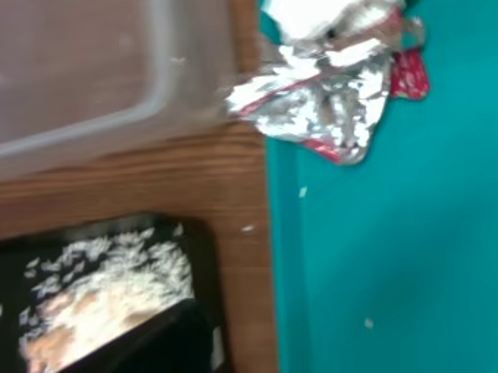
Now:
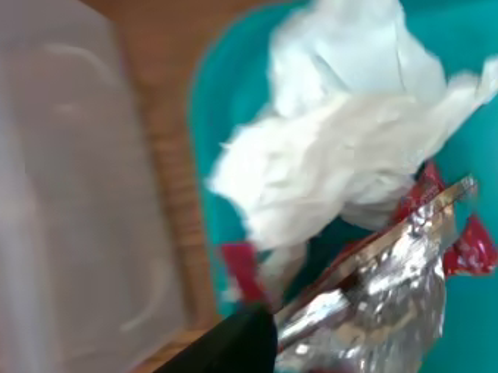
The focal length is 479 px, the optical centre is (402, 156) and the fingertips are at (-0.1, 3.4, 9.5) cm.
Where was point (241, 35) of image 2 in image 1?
out of view
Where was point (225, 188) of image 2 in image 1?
[274, 9]
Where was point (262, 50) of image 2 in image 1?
out of view
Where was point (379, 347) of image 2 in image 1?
[343, 121]
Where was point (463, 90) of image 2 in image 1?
out of view
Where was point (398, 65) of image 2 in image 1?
out of view
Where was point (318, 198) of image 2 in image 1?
[327, 14]
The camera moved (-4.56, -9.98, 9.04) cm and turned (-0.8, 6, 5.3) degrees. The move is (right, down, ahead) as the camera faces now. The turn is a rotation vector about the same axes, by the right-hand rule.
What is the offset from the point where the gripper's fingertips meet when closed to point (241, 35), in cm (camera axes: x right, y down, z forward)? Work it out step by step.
In image 1: out of view, so can't triangulate
Depth by eye ≈ 21.7 cm
Right of the camera = (x - centre x) * depth / focal length = (241 - 402) * 21.7 / 479 = -7.3 cm
Down from the camera = (y - centre y) * depth / focal length = (35 - 156) * 21.7 / 479 = -5.5 cm
Offset = (right, down, depth) - fingertips = (-7.3, -5.5, 21.7) - (-0.1, 3.4, 9.5) = (-7.2, -8.9, 12.2) cm
Between the fingers? no
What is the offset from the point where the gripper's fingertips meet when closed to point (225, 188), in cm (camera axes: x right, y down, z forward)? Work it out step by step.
In image 1: (274, 9)
Lens distortion: small
Corrected for the turn = (274, 9) rotated by (0.8, -6, -5.3) degrees = (204, 12)
Parallax in y = 12 - 188 = -176 px
Pixels from centre = 12 - 156 = -144 px
Depth = (focal length * move down - pixels from centre * move ahead) / parallax = (479 * (-9.98) - (-144) * 9.04) / (-176) = (-4780.42 - (-1301.76)) / (-176) = -3478.66 / (-176) = 19.8 cm
Right of the camera = (x - centre x) * depth / focal length = (225 - 402) * 19.8 / 479 = -7.3 cm
Down from the camera = (y - centre y) * depth / focal length = (188 - 156) * 19.8 / 479 = 1.3 cm
Offset = (right, down, depth) - fingertips = (-7.3, 1.3, 19.8) - (-0.1, 3.4, 9.5) = (-7.2, -2.1, 10.3) cm
Between the fingers? no
